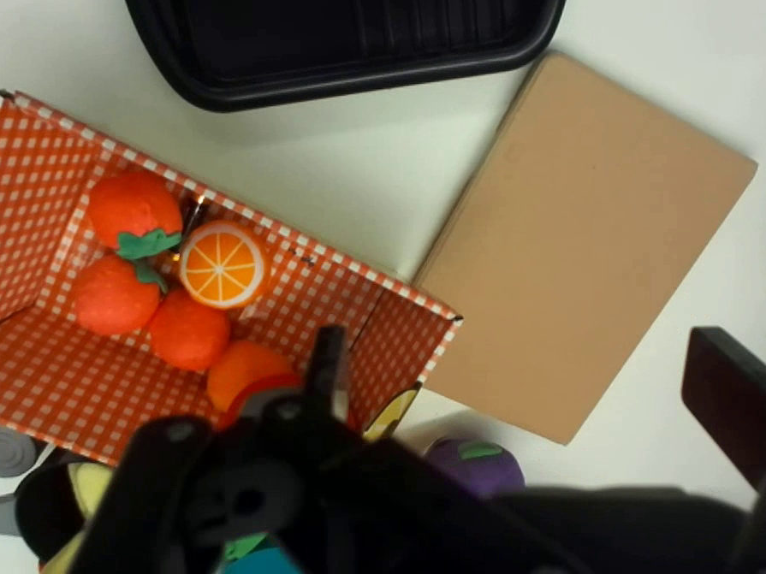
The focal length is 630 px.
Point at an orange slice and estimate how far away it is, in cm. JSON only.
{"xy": [223, 260], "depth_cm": 38.5}
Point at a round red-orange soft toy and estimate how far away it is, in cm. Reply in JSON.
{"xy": [189, 327], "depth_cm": 39.5}
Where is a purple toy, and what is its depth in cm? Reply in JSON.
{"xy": [475, 461], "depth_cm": 45.6}
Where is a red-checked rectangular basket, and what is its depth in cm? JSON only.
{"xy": [71, 384], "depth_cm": 38.8}
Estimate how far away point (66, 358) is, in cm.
40.3
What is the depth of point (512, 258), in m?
0.439
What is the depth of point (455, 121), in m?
0.416
